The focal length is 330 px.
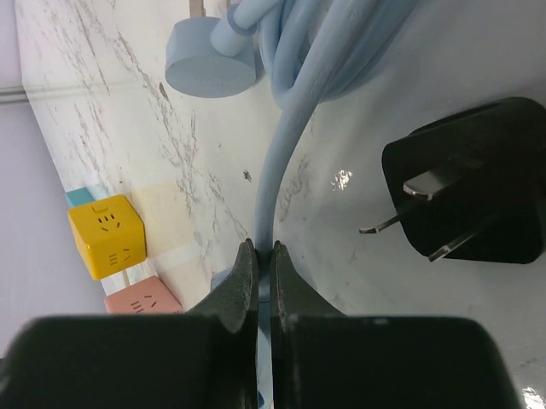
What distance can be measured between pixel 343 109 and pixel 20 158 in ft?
2.986

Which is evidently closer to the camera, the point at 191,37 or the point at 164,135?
the point at 191,37

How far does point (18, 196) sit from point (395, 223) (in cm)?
91.0

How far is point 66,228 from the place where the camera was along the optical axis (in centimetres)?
81.4

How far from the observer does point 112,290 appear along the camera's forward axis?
0.703m

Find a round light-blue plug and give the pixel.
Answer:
[209,60]

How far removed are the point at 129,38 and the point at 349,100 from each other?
0.196 m

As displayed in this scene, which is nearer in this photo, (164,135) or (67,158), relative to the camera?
(164,135)

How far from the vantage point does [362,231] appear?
126 mm

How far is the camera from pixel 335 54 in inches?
3.42

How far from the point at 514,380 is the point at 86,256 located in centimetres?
35.6

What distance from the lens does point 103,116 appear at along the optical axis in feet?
1.128

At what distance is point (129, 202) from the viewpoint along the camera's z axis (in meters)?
0.370

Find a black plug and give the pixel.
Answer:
(465, 192)

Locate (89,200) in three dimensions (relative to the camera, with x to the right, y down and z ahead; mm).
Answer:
(-289, -7, 524)

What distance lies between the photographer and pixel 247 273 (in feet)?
0.347

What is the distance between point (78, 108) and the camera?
1.386ft

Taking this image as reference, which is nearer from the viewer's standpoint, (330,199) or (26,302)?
(330,199)

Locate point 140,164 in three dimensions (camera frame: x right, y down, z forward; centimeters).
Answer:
(-11.9, -3.7, 30.2)
